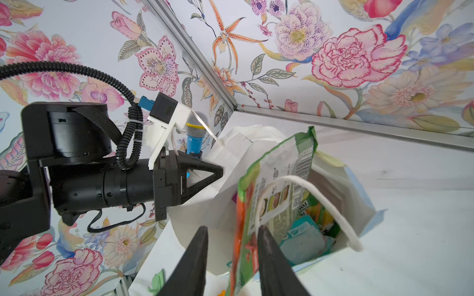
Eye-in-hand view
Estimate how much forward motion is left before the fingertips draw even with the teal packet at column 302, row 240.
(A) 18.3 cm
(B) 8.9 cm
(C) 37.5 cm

(B)

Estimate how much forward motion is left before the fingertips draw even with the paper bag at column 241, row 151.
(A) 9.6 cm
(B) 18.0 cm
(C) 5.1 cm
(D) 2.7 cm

(B)

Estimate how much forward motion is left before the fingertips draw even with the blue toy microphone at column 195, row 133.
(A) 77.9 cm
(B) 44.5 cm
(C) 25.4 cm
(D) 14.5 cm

(C)

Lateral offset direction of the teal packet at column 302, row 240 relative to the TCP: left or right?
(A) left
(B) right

(B)

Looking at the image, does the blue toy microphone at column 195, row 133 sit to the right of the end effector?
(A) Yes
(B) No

(B)

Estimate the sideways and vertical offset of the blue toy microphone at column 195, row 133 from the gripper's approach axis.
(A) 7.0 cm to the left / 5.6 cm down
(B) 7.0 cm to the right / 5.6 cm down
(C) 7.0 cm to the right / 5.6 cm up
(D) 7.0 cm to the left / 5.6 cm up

(A)

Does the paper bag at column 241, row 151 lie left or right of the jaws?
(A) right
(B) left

(A)

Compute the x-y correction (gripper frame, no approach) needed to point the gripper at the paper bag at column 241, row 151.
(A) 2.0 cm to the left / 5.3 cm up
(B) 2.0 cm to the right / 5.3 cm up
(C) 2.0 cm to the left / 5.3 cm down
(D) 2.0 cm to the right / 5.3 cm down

(D)

